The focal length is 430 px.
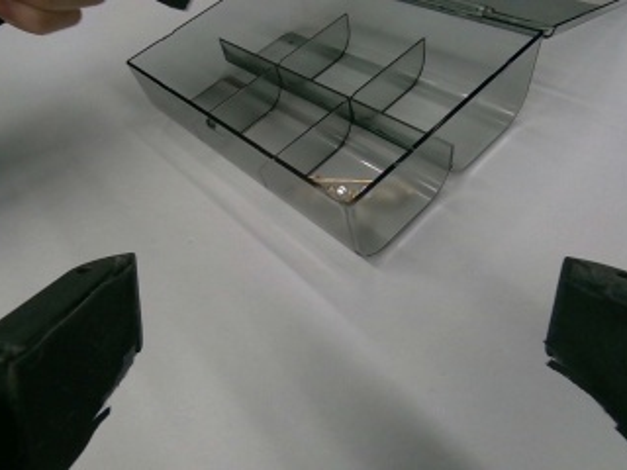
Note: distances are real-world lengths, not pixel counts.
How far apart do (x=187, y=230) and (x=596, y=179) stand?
0.634 ft

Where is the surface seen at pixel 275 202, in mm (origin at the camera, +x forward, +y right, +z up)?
(219, -20, 17)

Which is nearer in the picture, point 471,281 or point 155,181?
point 471,281

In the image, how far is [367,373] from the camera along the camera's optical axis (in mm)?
160

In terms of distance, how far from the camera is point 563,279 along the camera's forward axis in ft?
0.264

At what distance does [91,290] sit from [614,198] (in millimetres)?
201

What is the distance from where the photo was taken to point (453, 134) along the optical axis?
0.575ft

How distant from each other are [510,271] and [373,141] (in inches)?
3.74

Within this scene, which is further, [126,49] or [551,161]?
[126,49]

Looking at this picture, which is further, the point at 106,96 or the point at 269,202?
the point at 106,96

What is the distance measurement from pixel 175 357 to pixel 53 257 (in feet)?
0.343

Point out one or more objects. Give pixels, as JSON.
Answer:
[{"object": "dividers", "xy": [316, 75]}]

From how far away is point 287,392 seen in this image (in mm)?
161

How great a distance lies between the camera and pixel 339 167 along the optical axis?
0.222 m

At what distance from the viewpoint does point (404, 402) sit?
0.498 ft

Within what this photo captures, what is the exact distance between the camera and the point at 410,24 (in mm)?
232

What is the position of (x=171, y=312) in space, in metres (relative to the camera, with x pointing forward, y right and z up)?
(0.192, -0.065, -0.035)

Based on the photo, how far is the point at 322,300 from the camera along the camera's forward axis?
181mm
